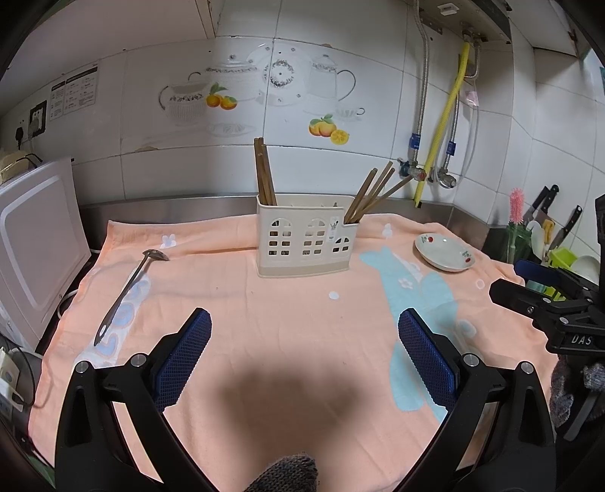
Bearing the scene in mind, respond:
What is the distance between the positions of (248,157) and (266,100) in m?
0.132

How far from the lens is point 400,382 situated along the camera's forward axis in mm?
258

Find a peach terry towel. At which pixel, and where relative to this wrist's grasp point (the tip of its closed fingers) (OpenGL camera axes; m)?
[287,329], offset (-0.025, -0.092, -0.200)

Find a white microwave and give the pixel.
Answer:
(34, 246)

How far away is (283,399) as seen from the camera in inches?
9.07

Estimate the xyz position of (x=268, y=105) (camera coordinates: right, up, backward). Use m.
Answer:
(-0.076, 0.291, -0.420)

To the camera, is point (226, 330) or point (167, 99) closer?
point (226, 330)

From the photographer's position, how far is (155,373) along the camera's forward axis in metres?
0.054

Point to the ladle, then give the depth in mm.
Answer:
[127,288], 315 mm

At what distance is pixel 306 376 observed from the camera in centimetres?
26.3

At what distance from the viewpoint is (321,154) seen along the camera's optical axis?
1.670 feet

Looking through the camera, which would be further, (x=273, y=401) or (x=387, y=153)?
(x=387, y=153)

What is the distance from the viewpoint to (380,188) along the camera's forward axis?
1.239 ft

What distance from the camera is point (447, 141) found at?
0.543 meters

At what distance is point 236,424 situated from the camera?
7.51 inches

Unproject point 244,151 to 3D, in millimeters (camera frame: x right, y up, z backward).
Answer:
(-128, 199, -458)

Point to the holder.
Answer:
(306,242)

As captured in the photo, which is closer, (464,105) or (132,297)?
(132,297)

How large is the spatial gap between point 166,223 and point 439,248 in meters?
0.720

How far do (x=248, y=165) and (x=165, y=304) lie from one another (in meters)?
0.327

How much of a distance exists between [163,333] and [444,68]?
0.911 meters
